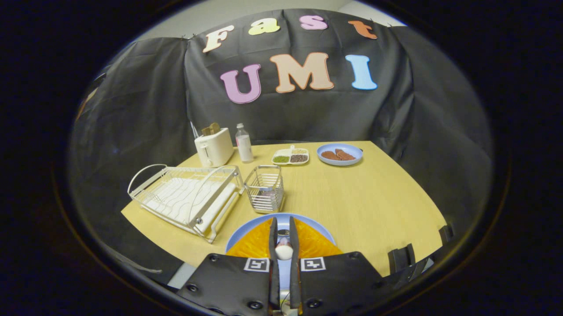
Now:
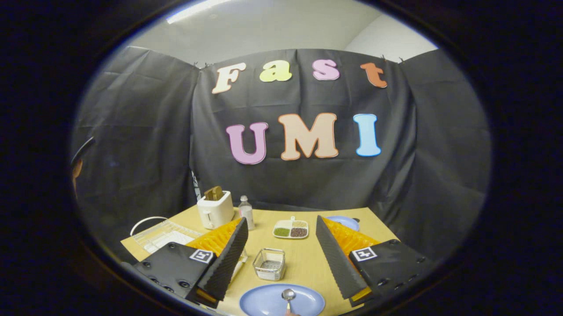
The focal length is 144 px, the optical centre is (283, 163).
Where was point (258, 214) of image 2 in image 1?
[258, 148]
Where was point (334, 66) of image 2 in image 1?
[321, 20]
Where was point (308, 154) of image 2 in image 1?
[303, 86]
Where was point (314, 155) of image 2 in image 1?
[309, 87]
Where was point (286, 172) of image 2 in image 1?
[283, 106]
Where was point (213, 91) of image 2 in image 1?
[203, 51]
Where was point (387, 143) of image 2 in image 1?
[383, 81]
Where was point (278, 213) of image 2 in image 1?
[278, 145]
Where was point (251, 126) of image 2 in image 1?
[244, 69]
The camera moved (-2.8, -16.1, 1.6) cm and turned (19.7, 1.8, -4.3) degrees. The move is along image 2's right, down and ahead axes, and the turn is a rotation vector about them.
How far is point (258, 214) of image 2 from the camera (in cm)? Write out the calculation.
Same point in image 1: (258, 148)
Lens distortion: too large to triangulate
Estimated depth ~ 74.9 cm
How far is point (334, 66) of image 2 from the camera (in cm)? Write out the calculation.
Same point in image 1: (321, 20)
Lens distortion: too large to triangulate
Estimated depth ~ 72.8 cm
